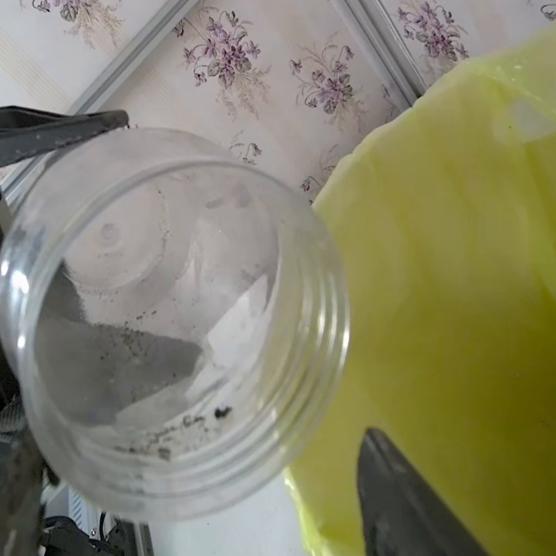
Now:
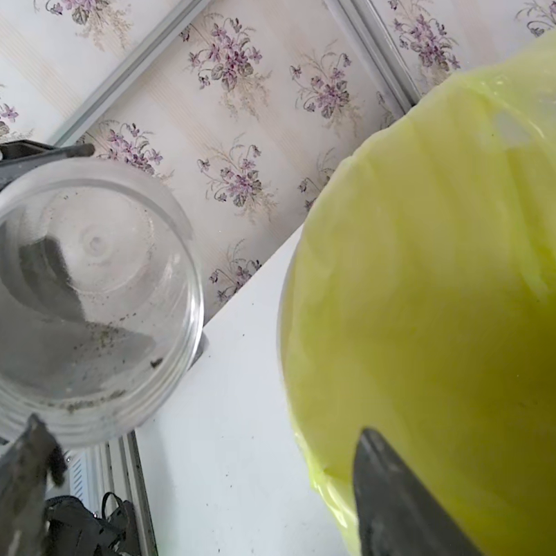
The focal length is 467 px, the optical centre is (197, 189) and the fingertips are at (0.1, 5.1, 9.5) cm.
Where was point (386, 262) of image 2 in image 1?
[391, 270]
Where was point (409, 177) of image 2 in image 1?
[416, 174]
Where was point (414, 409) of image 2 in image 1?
[424, 435]
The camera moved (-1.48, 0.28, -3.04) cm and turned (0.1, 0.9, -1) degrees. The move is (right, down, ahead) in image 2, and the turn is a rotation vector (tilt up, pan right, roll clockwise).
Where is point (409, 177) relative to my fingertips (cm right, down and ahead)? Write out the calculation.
Match in image 1: (416, 174)
Lens distortion: small
Without the rotation = (416, 174) rotated by (-0.1, -0.9, 1) degrees = (407, 179)
Shift in x = 407 - 409 = -2 px, too small to triangulate
Estimated depth: about 31.3 cm
Right of the camera = (x - centre x) * depth / focal length = (409 - 197) * 31.3 / 467 = 14.2 cm
Down from the camera = (y - centre y) * depth / focal length = (177 - 189) * 31.3 / 467 = -0.8 cm
From the fingertips = (right, down, depth) - fingertips = (14.2, -0.8, 31.3) - (0.1, 5.1, 9.5) = (14.1, -5.9, 21.8) cm
Between the fingers? no
